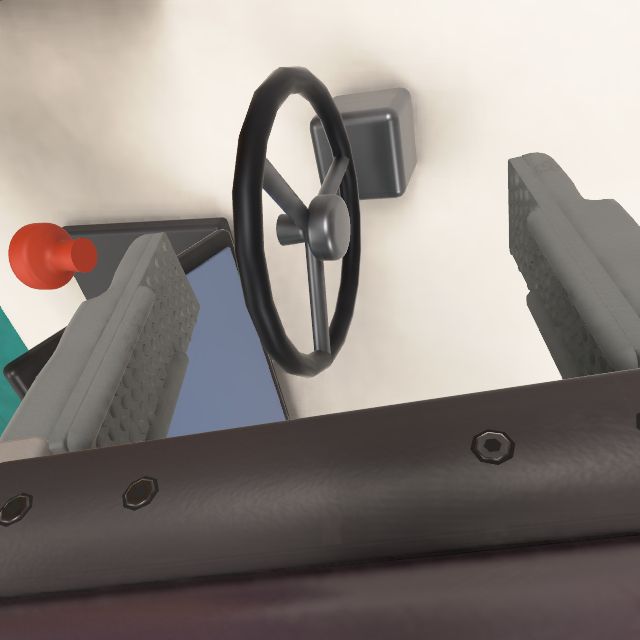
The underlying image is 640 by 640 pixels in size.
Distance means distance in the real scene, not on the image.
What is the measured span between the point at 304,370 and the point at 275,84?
10.7 centimetres

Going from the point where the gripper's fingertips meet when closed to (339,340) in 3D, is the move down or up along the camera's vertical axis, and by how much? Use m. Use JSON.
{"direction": "down", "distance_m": 0.033}

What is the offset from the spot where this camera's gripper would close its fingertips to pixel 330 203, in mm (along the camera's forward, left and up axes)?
(65, 1, 25)

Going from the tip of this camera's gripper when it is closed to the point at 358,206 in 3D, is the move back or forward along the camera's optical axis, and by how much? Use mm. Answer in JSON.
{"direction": "forward", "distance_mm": 129}

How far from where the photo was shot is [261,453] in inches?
2.64

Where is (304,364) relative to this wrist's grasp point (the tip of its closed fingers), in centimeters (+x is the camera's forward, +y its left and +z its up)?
(6.1, 1.1, -4.1)

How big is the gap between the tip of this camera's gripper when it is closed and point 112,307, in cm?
6.4

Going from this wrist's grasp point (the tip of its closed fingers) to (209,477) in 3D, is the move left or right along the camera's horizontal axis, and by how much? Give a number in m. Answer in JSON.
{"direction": "left", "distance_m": 0.019}

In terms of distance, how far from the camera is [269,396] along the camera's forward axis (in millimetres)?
449

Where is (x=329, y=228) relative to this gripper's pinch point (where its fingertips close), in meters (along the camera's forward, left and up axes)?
(0.063, 0.001, 0.014)

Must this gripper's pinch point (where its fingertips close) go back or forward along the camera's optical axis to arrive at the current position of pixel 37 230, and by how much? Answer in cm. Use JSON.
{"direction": "forward", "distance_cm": 4.8}

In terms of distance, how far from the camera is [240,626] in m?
0.051

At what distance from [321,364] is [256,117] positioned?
105mm

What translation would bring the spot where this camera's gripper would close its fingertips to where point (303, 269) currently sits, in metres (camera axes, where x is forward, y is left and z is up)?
(0.257, 0.018, 0.016)

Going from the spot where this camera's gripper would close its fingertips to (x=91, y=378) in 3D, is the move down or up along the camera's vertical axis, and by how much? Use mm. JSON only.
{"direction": "down", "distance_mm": 34}

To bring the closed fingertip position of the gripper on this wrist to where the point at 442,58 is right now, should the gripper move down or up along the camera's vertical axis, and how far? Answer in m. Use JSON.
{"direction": "up", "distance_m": 0.122}

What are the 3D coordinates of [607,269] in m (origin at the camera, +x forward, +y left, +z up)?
(0.093, -0.050, 0.009)

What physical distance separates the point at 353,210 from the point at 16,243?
15.7 cm

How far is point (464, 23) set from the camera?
28.1 cm

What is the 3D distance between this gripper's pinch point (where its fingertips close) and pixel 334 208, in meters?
0.069
